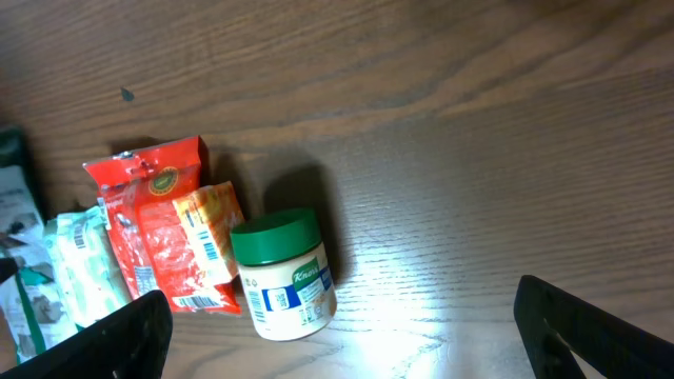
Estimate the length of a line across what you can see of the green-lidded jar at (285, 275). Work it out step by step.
True span ≈ 6.2 cm
Opposite edges: (243, 287), (326, 264)
Apparent span = √((326 - 243)² + (287 - 264)²) = 86 px
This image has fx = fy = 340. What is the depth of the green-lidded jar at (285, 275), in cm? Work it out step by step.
Depth = focal length · true span / apparent span = 340 · 6.2 / 86 = 24.5 cm
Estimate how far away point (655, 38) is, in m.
0.203
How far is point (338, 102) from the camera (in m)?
0.262
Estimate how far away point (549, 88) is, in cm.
22.3
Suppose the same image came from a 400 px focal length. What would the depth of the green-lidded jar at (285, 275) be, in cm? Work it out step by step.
Depth = focal length · true span / apparent span = 400 · 6.2 / 86 = 28.8 cm
